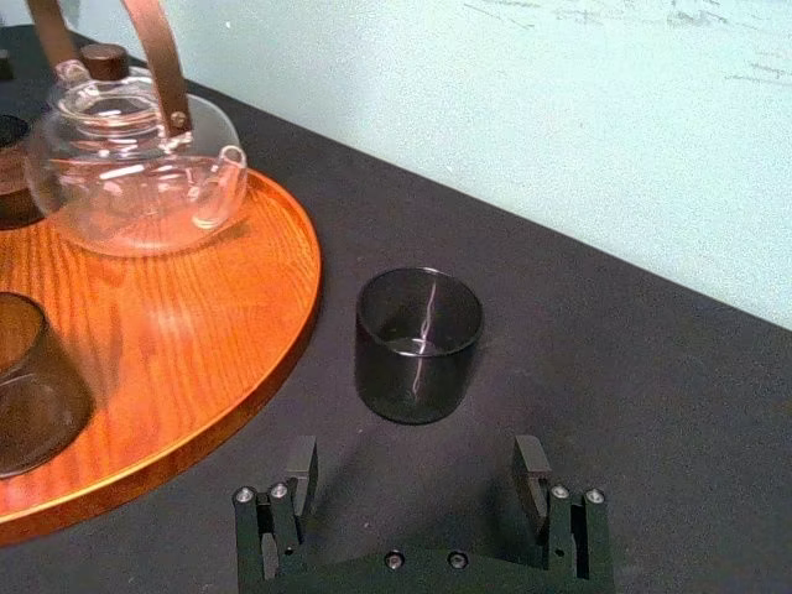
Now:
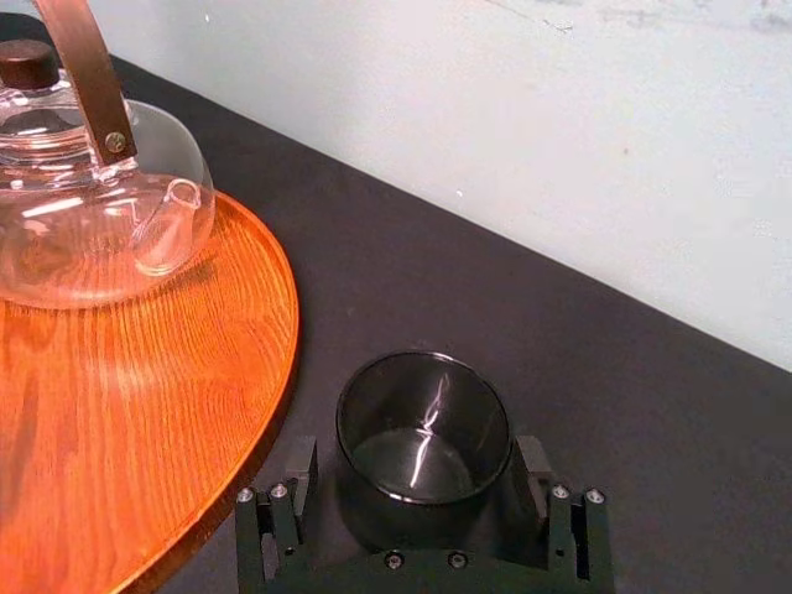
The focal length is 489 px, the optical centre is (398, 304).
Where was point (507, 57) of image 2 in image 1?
[484, 50]
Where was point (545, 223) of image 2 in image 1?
[520, 188]
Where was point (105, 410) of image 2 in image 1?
[172, 327]
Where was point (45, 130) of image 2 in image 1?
[119, 112]
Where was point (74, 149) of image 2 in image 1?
[142, 127]
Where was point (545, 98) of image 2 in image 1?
[515, 83]
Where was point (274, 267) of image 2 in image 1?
[296, 226]
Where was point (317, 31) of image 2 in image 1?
[326, 34]
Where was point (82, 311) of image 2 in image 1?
[145, 258]
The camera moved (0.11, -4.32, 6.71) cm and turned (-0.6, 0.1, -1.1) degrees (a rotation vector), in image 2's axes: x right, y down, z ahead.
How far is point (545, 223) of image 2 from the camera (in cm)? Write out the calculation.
In image 1: (520, 188)
Lens distortion: small
With the camera's turn undone = (520, 188) rotated by (0.6, -0.1, 1.1) degrees = (522, 185)
Parallax in y = 185 - 223 = -38 px
Pixels from centre = 185 - 304 = -119 px
Depth = (focal length * move down - pixels from centre * move ahead) / parallax = (489 * (-4.32) - (-119) * 6.71) / (-38) = (-2112.48 - (-798.49)) / (-38) = -1313.99 / (-38) = 34.6 cm
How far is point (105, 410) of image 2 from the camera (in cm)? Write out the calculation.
In image 1: (172, 327)
Lens distortion: small
With the camera's turn undone = (172, 327) rotated by (0.6, -0.1, 1.1) degrees = (171, 318)
Parallax in y = 318 - 410 = -92 px
Pixels from centre = 318 - 304 = 14 px
Depth = (focal length * move down - pixels from centre * move ahead) / parallax = (489 * (-4.32) - 14 * 6.71) / (-92) = (-2112.48 - 93.94) / (-92) = -2206.42 / (-92) = 24.0 cm
